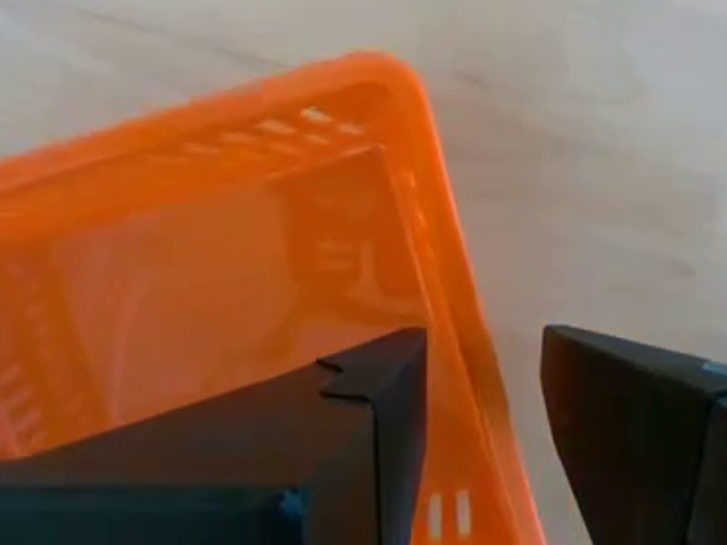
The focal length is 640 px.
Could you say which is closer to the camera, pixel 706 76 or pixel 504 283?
pixel 706 76

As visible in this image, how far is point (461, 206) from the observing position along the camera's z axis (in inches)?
6.00

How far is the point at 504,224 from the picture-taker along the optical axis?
152 millimetres

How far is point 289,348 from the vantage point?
0.16 meters

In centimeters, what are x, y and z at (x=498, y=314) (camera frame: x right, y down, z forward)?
(3.4, 1.1, 16.0)

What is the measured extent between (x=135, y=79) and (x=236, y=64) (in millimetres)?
26

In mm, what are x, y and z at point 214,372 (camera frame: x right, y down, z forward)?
(-37, 25, 166)

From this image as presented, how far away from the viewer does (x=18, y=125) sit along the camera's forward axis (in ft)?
0.55

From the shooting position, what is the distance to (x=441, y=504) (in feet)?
0.52

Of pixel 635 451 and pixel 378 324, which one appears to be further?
pixel 378 324

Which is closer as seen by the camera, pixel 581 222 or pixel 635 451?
pixel 635 451

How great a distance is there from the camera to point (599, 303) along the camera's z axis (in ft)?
0.51

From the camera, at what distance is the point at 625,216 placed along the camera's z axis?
5.74 inches

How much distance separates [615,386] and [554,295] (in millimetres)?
78

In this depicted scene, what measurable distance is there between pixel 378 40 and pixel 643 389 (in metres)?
0.10

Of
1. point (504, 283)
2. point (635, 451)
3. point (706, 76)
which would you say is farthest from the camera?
point (504, 283)

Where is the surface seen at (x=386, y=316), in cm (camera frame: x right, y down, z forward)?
(0.6, 1.1, 15.6)

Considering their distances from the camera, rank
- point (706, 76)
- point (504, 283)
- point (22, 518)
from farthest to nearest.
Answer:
point (504, 283)
point (706, 76)
point (22, 518)

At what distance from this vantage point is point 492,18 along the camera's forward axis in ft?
0.45

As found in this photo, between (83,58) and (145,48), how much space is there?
16 millimetres

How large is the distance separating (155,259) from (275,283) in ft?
0.10

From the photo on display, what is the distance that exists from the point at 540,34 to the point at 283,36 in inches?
2.30

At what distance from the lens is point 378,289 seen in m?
0.15
